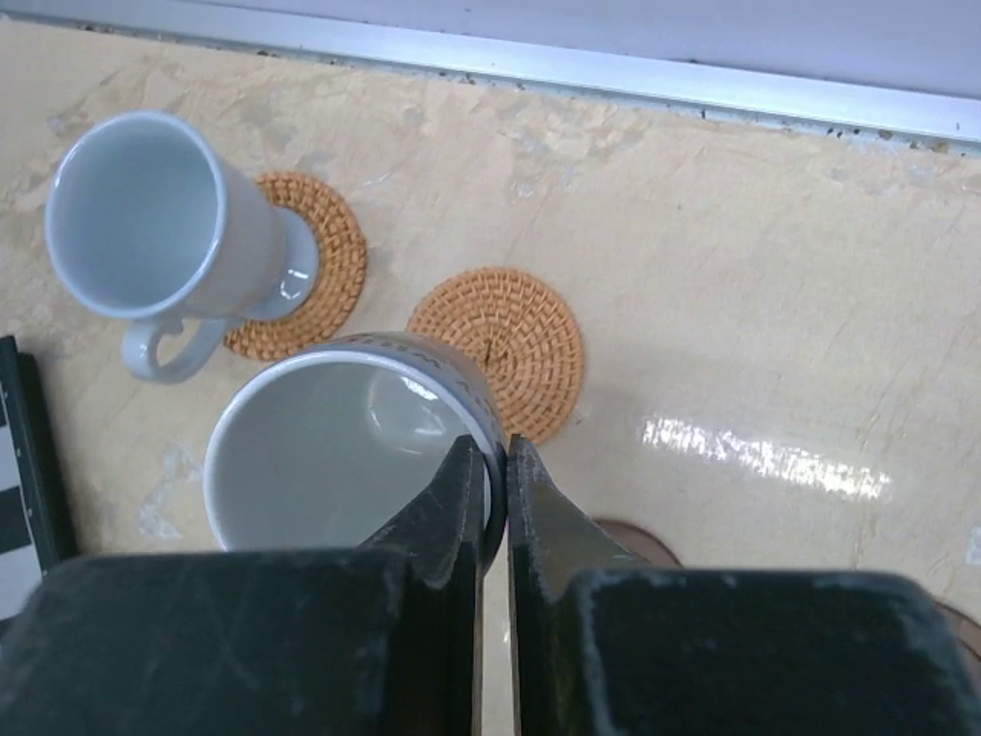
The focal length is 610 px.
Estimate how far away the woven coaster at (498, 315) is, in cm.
32.1
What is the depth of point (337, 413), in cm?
17.4
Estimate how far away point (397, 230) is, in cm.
33.3
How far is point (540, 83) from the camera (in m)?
0.331
